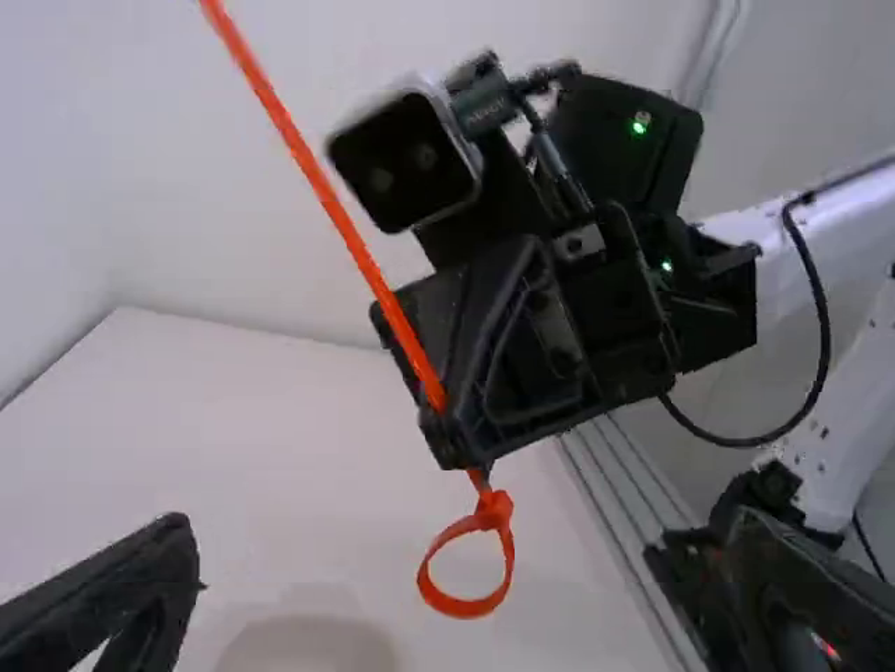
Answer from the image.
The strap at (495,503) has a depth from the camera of 13.5 centimeters.
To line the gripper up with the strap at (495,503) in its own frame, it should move 0.8 centimeters to the right and 2.3 centimeters down.
